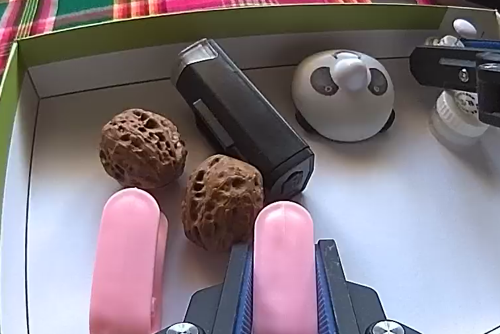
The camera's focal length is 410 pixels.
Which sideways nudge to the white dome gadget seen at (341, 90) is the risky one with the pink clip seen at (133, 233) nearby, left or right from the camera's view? Left
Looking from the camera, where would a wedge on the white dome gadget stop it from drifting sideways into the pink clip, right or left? Left
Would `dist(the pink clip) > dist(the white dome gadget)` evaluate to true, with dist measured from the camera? No
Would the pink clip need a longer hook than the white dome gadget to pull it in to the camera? No
